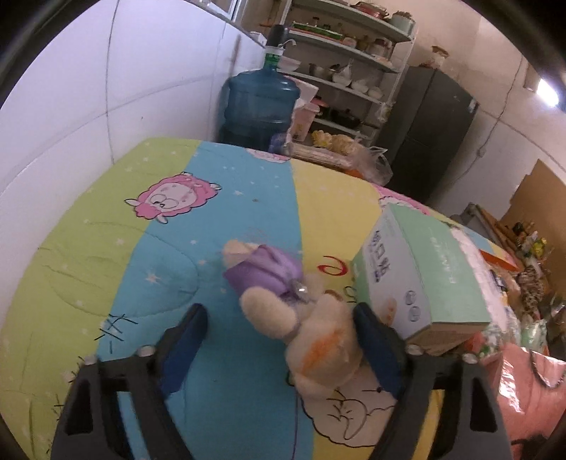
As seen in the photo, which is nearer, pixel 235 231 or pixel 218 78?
pixel 235 231

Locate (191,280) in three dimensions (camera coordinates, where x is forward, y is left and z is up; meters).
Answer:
(0.134, 0.059, -0.022)

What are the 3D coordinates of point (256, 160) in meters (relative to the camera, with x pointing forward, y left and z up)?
(0.261, 0.031, 0.110)

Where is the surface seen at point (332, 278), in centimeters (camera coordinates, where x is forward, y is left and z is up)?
(16.3, -4.0, -2.4)

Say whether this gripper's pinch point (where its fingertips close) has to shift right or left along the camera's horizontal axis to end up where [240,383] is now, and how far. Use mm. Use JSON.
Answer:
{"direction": "left", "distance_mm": 21}

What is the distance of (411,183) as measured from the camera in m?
1.65

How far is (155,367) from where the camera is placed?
0.201ft

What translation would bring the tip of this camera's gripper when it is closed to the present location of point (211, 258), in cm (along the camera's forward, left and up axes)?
(1.9, 4.9, 2.7)

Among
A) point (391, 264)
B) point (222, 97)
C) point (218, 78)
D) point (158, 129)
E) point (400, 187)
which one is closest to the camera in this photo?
point (391, 264)

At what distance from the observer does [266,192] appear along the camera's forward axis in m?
0.22

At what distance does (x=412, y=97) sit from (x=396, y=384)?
2036 mm

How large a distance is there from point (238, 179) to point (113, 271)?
15.7 cm

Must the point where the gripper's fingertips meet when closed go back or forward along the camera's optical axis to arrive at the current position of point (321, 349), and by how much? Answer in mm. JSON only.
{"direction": "back", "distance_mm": 42}

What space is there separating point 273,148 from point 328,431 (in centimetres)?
82.6

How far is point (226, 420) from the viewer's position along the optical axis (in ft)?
0.27

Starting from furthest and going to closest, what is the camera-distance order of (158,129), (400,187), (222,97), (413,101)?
(400,187)
(413,101)
(222,97)
(158,129)

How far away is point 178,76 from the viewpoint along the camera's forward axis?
288 mm

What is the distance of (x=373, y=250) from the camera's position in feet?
0.48

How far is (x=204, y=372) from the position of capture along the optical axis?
98mm

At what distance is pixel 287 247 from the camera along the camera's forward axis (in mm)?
173

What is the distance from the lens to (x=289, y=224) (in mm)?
192

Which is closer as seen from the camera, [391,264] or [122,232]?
[391,264]

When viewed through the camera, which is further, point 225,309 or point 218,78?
point 218,78

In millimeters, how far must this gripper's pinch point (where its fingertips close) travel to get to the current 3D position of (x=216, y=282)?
44

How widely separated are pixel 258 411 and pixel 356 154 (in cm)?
103.8

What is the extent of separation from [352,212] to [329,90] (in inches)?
75.56

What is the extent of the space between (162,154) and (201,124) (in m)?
0.38
